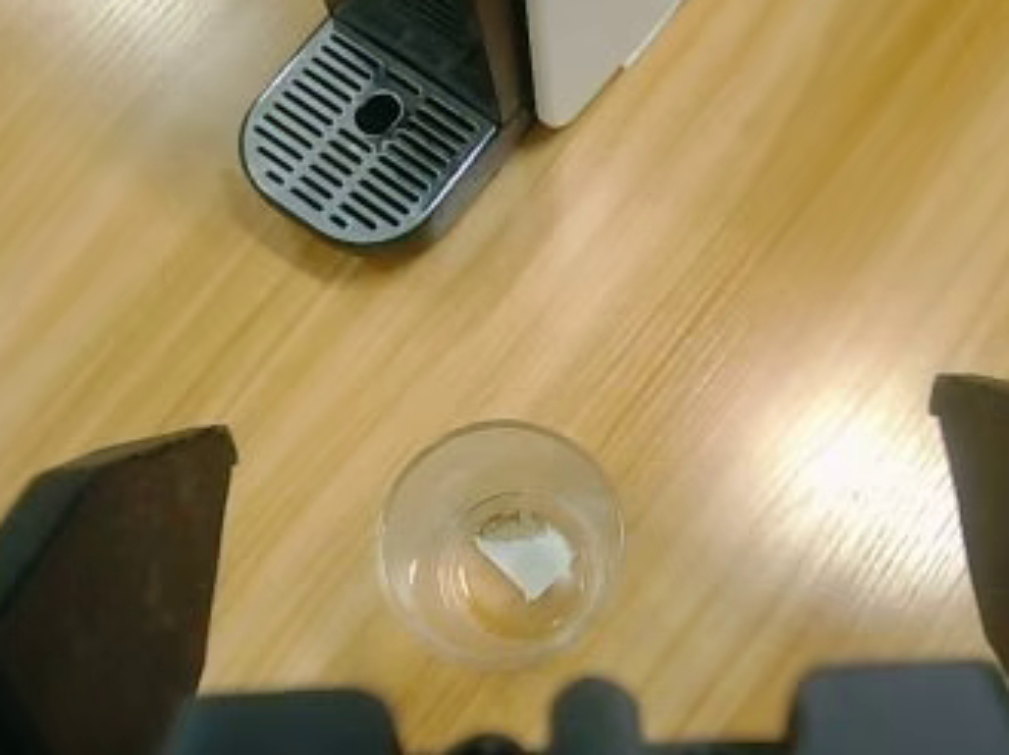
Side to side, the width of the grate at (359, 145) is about 8.1 centimetres.
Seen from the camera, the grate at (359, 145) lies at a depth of 34.2 centimetres.
